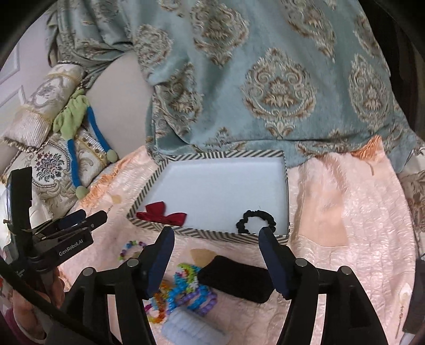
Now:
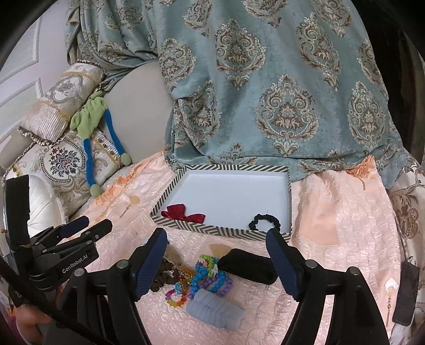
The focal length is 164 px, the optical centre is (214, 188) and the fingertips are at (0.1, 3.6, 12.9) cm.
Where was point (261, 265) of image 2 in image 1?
[251, 278]
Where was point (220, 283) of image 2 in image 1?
[201, 299]
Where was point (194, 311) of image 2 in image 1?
[169, 334]
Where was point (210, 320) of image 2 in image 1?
out of view
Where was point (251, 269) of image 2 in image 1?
[238, 283]
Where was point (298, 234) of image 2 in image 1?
[298, 235]
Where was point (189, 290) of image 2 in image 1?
[167, 306]
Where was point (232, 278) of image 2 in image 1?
[216, 293]
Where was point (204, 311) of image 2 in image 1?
[179, 336]
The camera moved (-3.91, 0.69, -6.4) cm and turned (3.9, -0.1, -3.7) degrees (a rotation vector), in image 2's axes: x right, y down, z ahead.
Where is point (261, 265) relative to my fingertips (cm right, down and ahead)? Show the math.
Same point in image 1: (251, 278)
Lens distortion: too large to triangulate
Depth by eye ≈ 23.9 cm
Right of the camera ≈ 7.7 cm
Down from the camera ≈ 12.6 cm
Offset = (right, down, depth) − fingertips = (7.7, 12.6, 23.9) − (0.1, 3.6, 12.9) = (7.6, 9.0, 11.0) cm
Between the fingers? no
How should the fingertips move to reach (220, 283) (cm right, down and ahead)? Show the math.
Same point in image 1: (201, 299)
Lens distortion: too large to triangulate
Depth by eye ≈ 24.4 cm
Right of the camera ≈ 1.1 cm
Down from the camera ≈ 16.1 cm
Offset = (right, down, depth) − fingertips = (1.1, 16.1, 24.4) − (0.1, 3.6, 12.9) = (1.0, 12.5, 11.5) cm
Between the fingers? no
